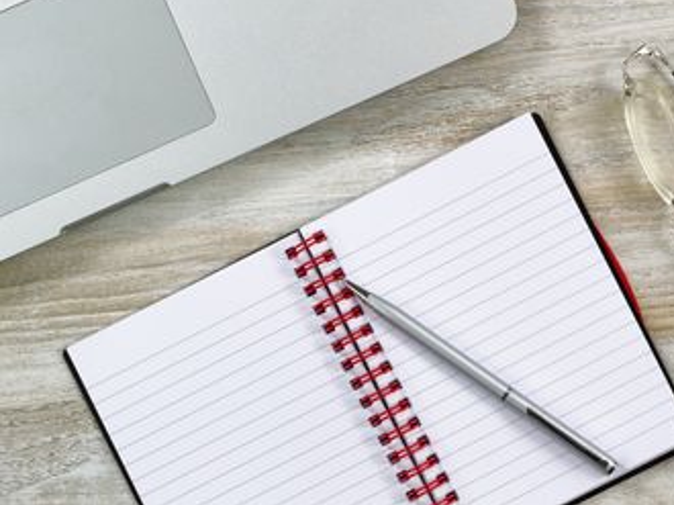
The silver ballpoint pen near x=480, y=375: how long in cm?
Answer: 12.6 cm
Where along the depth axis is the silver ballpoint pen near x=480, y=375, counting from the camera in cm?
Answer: 68.3 cm
